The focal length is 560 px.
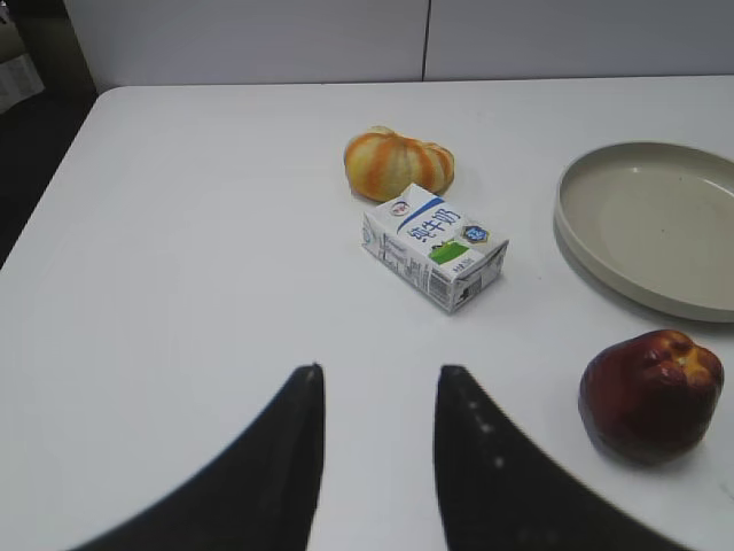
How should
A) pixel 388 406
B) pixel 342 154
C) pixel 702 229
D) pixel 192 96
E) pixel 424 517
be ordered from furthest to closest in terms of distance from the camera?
pixel 192 96
pixel 342 154
pixel 702 229
pixel 388 406
pixel 424 517

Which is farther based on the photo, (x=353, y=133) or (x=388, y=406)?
(x=353, y=133)

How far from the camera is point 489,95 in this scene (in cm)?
63.5

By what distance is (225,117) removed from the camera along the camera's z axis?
617mm

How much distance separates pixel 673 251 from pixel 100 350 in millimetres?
440

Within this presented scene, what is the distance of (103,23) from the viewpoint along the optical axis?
62.0 cm

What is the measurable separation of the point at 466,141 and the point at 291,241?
0.712 feet

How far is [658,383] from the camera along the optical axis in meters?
0.29

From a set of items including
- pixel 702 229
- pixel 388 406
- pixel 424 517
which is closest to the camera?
pixel 424 517

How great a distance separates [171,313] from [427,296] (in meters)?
0.19

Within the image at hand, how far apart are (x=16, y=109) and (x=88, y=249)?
16.70 inches

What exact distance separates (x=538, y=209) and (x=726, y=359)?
183 mm

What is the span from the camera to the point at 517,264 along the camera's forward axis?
447mm

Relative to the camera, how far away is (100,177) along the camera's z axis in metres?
0.55

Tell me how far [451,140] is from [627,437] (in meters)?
0.35

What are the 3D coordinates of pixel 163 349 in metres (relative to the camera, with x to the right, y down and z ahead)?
(-0.145, 0.066, 0.404)

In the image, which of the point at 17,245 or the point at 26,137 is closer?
the point at 17,245

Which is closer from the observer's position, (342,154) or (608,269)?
(608,269)

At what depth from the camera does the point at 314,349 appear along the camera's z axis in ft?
1.30

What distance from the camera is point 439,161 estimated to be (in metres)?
0.49

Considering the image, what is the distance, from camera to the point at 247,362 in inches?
15.43

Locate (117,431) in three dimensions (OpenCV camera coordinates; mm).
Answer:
(-160, 111, 364)

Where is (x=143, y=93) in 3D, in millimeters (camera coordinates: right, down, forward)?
(-259, -189, 660)
